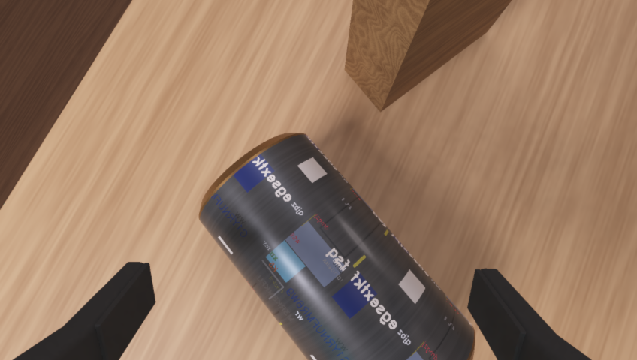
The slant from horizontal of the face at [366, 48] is 90°.
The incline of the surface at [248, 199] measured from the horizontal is 10°.
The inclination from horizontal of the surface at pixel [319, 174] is 43°.
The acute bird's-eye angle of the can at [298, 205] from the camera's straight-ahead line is 36°.
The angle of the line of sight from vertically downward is 10°.
